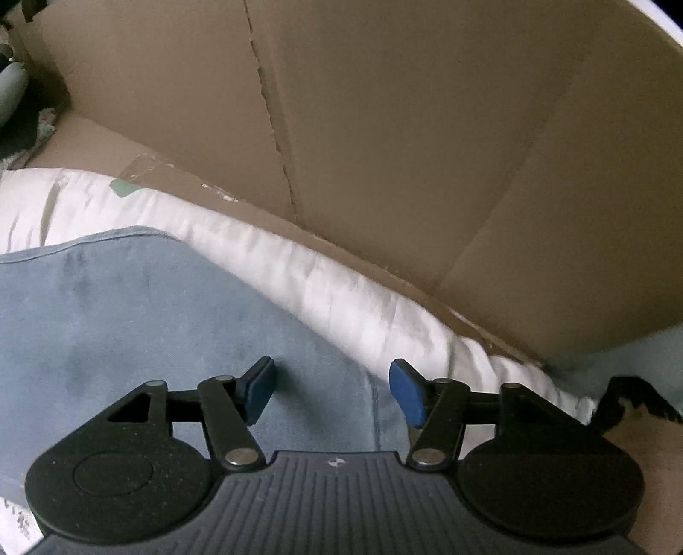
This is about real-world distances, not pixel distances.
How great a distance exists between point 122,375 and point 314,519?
0.20 m

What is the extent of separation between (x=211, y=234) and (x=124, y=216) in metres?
0.10

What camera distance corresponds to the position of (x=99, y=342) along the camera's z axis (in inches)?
7.15

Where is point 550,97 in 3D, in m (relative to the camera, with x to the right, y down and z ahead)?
(0.058, -0.054, 0.062)

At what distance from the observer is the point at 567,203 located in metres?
0.09

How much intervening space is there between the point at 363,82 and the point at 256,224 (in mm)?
164

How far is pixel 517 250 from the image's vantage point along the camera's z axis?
12.0 centimetres

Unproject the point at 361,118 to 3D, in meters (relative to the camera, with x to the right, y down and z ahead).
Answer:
(0.007, -0.067, 0.109)

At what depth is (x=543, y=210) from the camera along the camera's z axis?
9.4 centimetres

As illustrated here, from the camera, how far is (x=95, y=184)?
0.24m

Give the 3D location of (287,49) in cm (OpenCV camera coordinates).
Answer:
(-2.1, -9.4, 9.6)

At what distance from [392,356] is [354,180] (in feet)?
0.34

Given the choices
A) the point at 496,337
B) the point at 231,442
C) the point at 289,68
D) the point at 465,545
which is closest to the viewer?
the point at 465,545

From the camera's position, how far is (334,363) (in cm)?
18.0

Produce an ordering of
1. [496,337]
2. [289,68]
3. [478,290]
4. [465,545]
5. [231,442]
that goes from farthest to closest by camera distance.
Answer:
[496,337]
[478,290]
[289,68]
[231,442]
[465,545]

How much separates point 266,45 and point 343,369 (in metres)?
0.17

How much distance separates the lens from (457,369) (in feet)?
0.60

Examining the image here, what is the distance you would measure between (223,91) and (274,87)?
0.137 feet

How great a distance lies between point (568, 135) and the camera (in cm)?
6.7

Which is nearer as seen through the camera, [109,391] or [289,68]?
[289,68]

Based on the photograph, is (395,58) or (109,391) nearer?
(395,58)

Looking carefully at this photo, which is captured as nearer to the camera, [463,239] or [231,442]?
[231,442]

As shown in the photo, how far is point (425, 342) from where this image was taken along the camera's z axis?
0.19m
